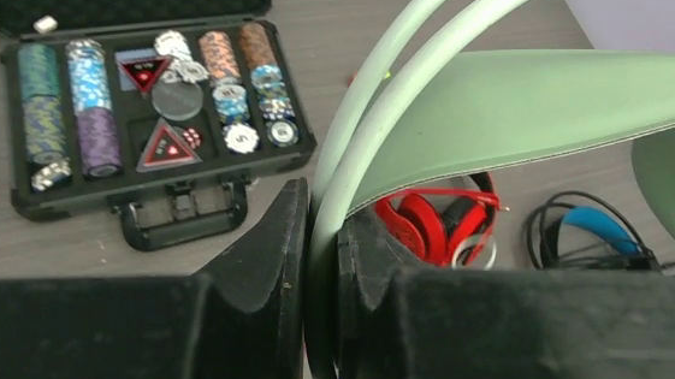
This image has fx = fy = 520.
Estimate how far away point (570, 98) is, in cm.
12.9
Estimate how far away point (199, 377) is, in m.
0.03
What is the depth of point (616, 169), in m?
0.82
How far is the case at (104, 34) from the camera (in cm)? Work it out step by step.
Real span ≈ 33.0 cm
Edges: (1, 53), (270, 6)
Span in pixels = √((270 − 1)² + (53 − 6)²) = 273 px
Depth = focal length × real span ÷ span in pixels = 520 × 33.0 ÷ 273 = 62.9 cm
